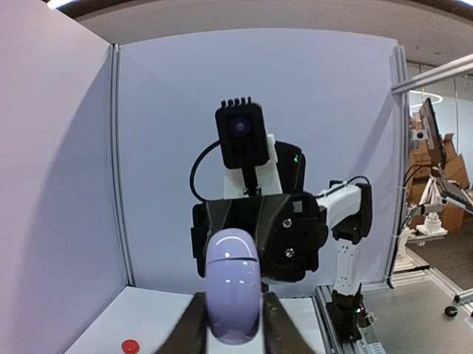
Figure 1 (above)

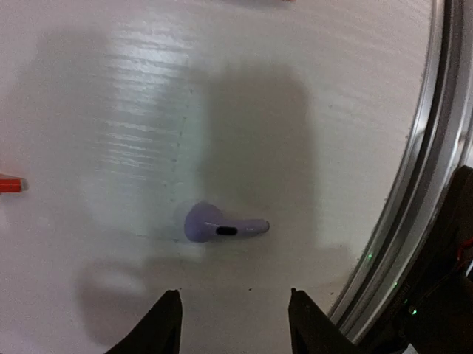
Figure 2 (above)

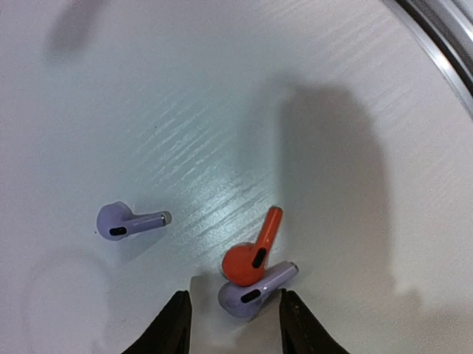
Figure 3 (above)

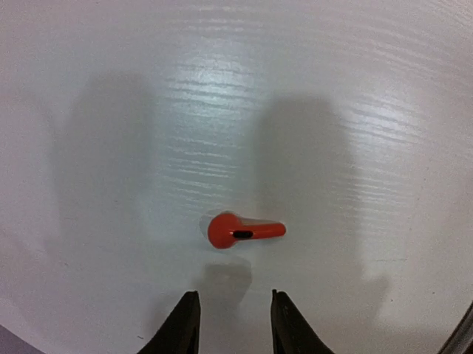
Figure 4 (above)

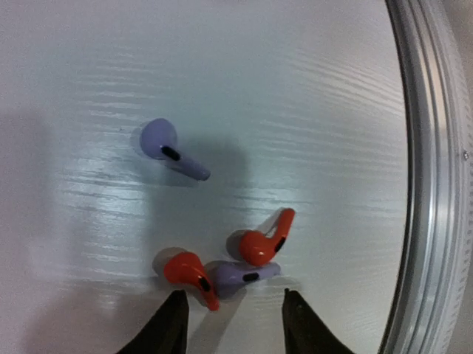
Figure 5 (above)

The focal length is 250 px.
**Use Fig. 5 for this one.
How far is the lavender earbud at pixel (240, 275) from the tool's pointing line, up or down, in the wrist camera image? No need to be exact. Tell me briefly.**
It's 7 mm up.

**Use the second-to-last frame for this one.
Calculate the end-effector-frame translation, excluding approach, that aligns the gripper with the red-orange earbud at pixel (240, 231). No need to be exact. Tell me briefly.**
2 mm to the right and 21 mm up.

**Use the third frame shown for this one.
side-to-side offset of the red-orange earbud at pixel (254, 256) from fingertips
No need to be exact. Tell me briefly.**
Maybe 7 mm to the right.

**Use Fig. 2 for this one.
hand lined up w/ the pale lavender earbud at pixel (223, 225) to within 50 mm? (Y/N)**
Y

